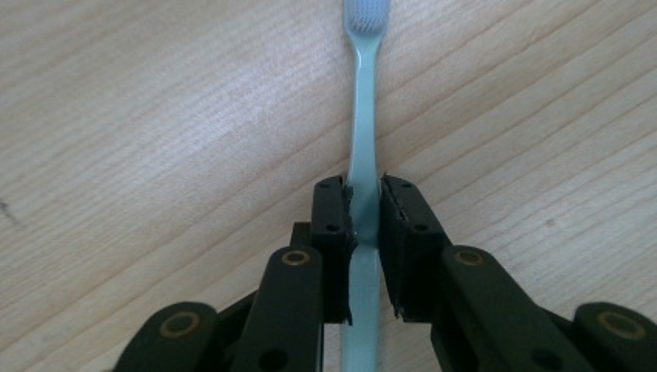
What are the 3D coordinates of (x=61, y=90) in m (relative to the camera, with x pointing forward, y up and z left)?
(0.109, 0.031, 0.087)

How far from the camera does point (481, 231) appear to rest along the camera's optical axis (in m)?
0.115

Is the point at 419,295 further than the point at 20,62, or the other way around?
the point at 20,62

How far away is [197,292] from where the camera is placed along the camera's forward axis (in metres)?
0.121

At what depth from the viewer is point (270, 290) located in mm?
61

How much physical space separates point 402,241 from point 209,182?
0.070 meters

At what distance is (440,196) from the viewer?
113mm

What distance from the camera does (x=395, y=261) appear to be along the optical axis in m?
0.079

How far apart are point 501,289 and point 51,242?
0.467 feet

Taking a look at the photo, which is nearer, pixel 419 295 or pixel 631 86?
pixel 419 295

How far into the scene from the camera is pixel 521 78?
0.105 metres

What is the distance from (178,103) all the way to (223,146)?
2.0cm

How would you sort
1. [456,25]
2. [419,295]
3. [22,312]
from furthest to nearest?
[22,312] → [456,25] → [419,295]

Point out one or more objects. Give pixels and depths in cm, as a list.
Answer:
- pale-blue toothbrush (361,132): 10.6 cm

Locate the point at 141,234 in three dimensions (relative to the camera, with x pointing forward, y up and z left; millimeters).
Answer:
(118, -17, 65)

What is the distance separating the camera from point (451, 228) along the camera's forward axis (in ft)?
0.377

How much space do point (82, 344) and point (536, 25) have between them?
0.193 m

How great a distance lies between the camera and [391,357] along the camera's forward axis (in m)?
0.119
